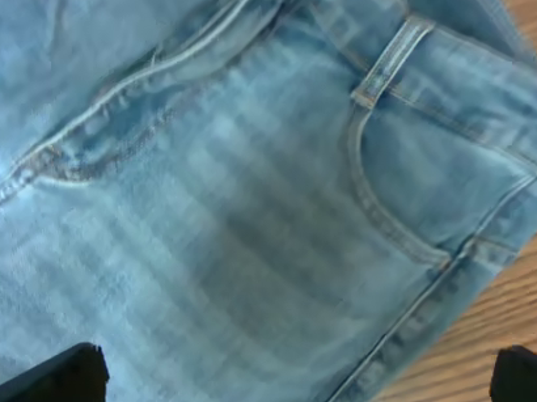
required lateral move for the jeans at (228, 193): left
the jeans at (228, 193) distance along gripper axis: 13 centimetres
